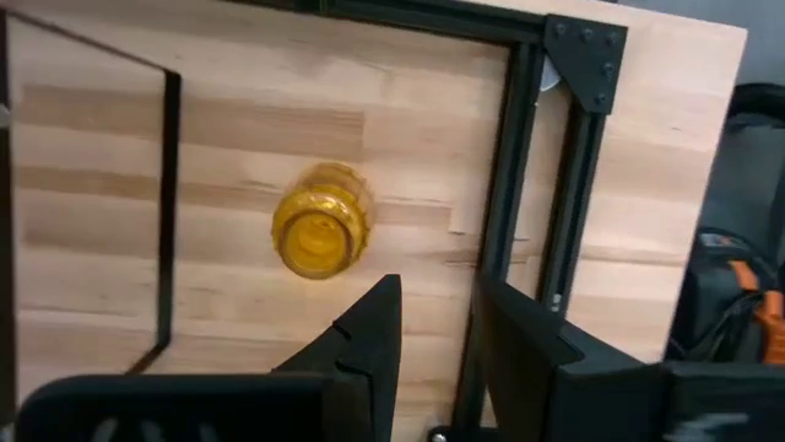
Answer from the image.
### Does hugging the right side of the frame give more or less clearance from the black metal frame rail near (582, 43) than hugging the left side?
less

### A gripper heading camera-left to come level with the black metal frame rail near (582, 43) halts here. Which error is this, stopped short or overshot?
overshot

